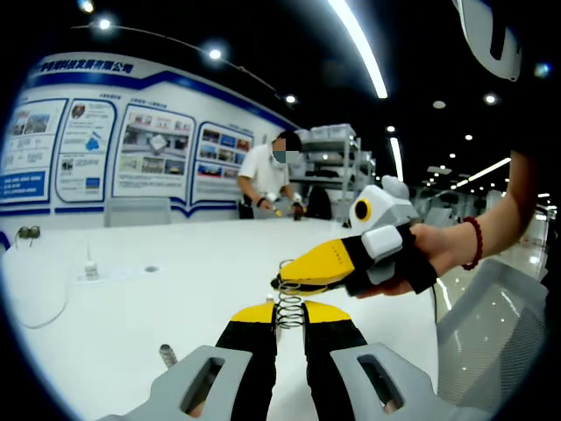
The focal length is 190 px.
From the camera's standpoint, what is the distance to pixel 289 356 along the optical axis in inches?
7.71

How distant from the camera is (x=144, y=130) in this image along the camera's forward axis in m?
1.450

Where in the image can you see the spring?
(288, 309)

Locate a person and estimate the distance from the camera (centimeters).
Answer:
[268, 180], 158.9 centimeters

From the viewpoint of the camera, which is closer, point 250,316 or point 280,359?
point 250,316

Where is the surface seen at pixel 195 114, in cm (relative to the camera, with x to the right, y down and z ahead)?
(-113.5, -128.5, 193.0)

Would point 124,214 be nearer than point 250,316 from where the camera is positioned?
No

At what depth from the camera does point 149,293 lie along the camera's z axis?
0.275 m

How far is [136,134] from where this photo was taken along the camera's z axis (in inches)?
54.64

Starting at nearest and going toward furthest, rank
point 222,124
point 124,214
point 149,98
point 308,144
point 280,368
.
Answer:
point 280,368 → point 124,214 → point 149,98 → point 222,124 → point 308,144

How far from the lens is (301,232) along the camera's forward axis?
1101 mm

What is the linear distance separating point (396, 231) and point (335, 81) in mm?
3260

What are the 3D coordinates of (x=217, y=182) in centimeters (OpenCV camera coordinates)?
(-92.1, -44.3, 242.3)

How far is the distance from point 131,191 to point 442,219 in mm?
2728

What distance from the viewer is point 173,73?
1.486m

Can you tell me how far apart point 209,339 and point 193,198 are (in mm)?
2257

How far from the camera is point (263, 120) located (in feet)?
9.531

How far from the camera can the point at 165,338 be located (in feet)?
0.590

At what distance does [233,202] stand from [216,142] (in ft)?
3.002
